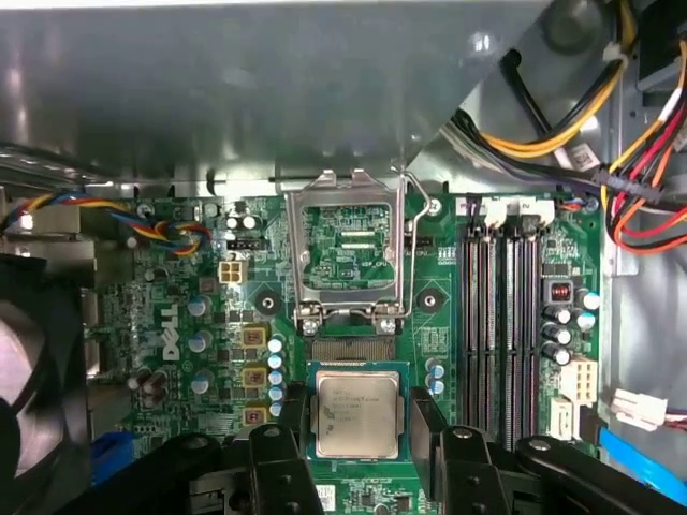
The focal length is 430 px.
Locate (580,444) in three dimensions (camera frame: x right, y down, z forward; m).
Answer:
(0.114, 0.086, 0.202)

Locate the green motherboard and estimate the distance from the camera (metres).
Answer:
(193, 323), 0.200 metres

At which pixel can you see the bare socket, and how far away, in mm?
[346,348], 197 mm

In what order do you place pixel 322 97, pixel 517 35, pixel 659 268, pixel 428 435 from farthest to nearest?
pixel 659 268 → pixel 428 435 → pixel 322 97 → pixel 517 35

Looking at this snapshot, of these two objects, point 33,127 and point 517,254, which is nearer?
point 33,127

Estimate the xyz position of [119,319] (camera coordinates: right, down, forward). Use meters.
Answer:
(-0.105, 0.025, 0.200)

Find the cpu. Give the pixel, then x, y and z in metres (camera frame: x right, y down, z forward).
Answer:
(356, 410), at (0.006, 0.053, 0.155)

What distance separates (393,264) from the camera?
0.611ft

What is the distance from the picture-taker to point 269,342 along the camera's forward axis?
7.57 inches

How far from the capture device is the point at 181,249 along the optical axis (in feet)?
0.63

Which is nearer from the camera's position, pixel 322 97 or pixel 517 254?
pixel 322 97

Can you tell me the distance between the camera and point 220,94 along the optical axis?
88 millimetres

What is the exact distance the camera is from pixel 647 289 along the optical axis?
214 millimetres

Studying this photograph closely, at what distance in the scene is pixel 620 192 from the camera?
0.534ft

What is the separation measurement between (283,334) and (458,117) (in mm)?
123

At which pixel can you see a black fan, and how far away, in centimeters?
[33,364], 13.5 centimeters

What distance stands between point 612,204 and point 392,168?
9.1 centimetres

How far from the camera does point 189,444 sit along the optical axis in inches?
3.93

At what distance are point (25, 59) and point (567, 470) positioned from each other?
13.3cm

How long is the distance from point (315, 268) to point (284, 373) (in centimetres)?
5.1

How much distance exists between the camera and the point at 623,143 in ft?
0.65
